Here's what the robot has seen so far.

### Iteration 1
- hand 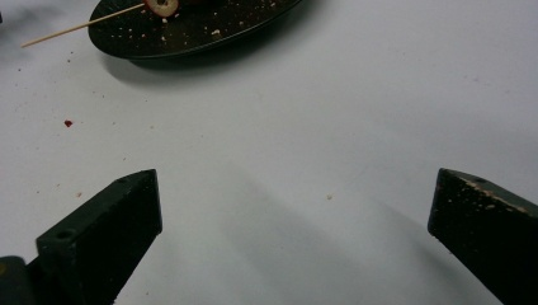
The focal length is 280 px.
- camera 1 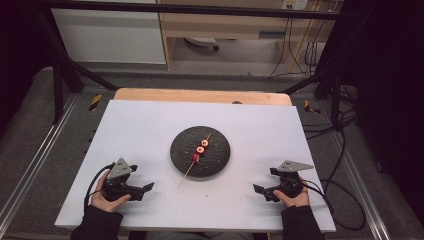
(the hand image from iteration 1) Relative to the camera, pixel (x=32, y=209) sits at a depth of 15.5 cm.

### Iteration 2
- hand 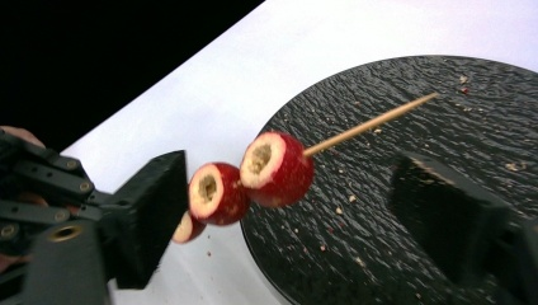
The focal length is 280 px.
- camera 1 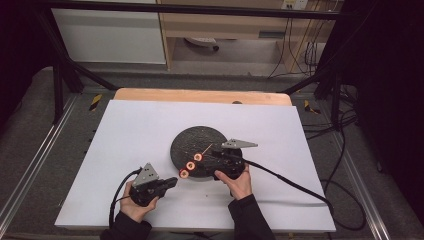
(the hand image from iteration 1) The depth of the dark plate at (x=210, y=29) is 20.8 cm.
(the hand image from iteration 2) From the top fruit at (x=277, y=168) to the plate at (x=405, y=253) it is 9.8 cm.
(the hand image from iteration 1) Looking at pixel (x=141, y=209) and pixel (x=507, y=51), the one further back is pixel (x=507, y=51).
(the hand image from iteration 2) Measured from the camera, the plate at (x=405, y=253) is 14.3 cm away.
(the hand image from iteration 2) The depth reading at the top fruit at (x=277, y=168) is 9.1 cm.
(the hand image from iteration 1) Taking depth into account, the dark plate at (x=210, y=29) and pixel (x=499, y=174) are 19.7 cm apart.
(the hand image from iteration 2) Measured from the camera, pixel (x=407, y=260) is 14.0 cm away.
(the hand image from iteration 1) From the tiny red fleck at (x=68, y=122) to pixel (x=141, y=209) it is 16.5 cm.
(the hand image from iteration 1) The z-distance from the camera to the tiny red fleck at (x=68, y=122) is 19.6 cm.
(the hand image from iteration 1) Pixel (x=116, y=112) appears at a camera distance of 19.2 cm.
